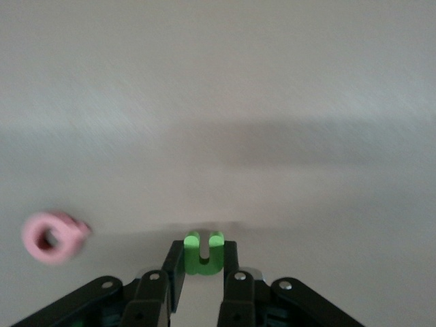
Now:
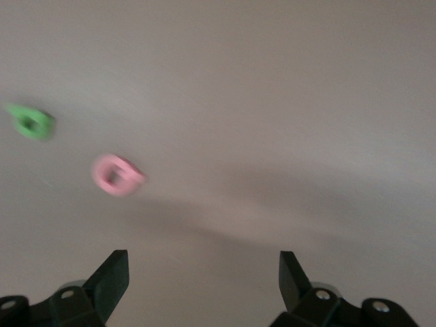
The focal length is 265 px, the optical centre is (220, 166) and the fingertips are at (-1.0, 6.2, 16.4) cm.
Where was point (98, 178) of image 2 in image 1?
[28, 248]
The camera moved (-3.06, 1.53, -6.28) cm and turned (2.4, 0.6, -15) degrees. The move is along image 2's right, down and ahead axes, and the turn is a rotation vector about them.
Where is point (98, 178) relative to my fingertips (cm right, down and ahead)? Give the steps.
Same point in image 1: (28, 248)
Lens distortion: small
Corrected for the turn = (28, 248) rotated by (-2.4, -0.6, 15) degrees = (5, 207)
Parallax in x = 5 - 98 = -93 px
Pixels from centre = 5 - 220 = -215 px
Depth = (focal length * move right - pixels from centre * move ahead) / parallax = (265 * (-3.06) - (-215) * (-6.28)) / (-93) = (-810.9 - 1350.2) / (-93) = -2161.1 / (-93) = 23.2 cm
Right of the camera = (x - centre x) * depth / focal length = (98 - 220) * 23.2 / 265 = -10.7 cm
Down from the camera = (y - centre y) * depth / focal length = (178 - 166) * 23.2 / 265 = 1.1 cm
Offset = (right, down, depth) - fingertips = (-10.7, 1.1, 23.2) - (-1.0, 6.2, 16.4) = (-9.7, -5.1, 6.8) cm
Would closing now pinch that exact spot? no
